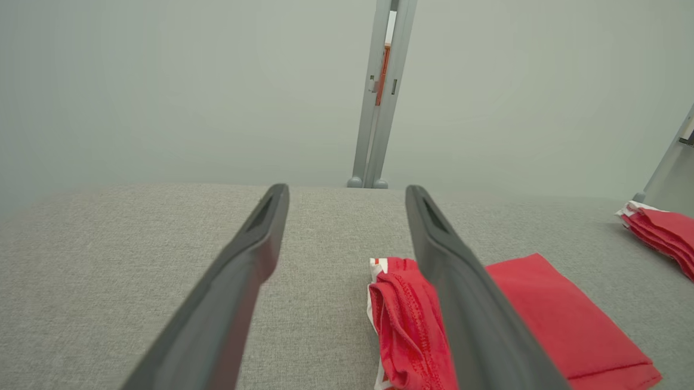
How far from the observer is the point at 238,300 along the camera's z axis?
6.7 centimetres

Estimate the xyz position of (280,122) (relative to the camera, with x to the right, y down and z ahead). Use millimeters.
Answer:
(-157, -172, 677)

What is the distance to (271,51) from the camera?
597 millimetres

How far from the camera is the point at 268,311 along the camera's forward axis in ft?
0.798

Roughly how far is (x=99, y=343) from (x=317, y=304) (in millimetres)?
162

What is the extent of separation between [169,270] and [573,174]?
1059 mm

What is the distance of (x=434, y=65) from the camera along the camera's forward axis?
2.162 feet

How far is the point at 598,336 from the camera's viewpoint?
22.6 centimetres

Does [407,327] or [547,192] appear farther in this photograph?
[547,192]

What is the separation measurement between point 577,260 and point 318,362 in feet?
1.085

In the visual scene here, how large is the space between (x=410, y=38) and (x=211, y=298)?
689mm

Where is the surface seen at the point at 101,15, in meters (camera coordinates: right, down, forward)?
(-0.476, -0.347, 0.511)

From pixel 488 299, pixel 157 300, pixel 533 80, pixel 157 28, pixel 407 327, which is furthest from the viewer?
pixel 533 80

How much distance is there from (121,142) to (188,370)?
776 millimetres

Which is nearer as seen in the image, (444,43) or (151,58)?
(151,58)

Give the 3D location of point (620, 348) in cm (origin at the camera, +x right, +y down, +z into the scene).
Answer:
(20.8, 11.7, 22.3)

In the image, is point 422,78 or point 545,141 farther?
point 545,141

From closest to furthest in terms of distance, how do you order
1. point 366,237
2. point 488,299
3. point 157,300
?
point 488,299
point 157,300
point 366,237

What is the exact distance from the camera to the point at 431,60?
2.140 ft

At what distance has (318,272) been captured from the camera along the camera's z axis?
284 millimetres

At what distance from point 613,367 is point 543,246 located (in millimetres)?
176

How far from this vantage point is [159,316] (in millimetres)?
225

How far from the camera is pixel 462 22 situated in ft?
2.035
